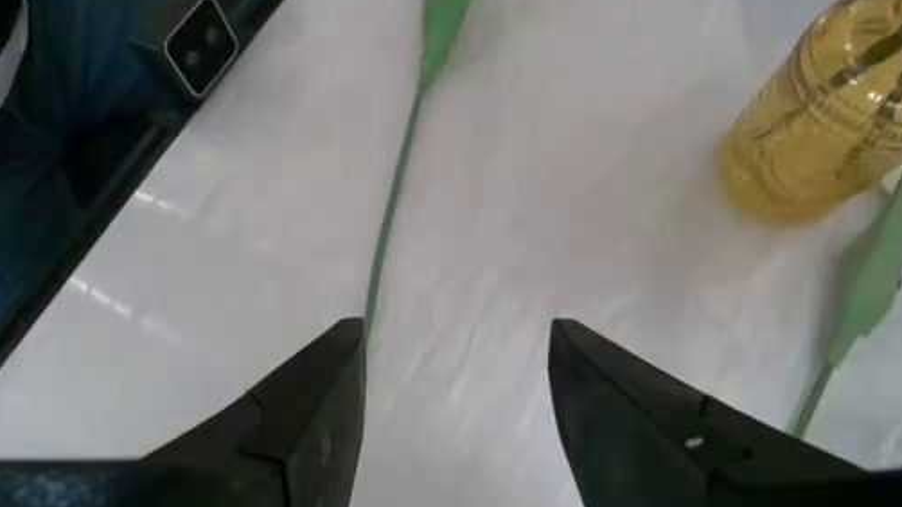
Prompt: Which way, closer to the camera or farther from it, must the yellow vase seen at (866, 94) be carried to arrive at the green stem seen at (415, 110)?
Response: Farther.

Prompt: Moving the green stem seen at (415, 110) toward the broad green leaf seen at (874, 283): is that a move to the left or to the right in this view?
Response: Right.

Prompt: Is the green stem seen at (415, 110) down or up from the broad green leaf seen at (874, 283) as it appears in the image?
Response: Up.

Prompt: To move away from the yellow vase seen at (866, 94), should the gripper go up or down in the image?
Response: Down.

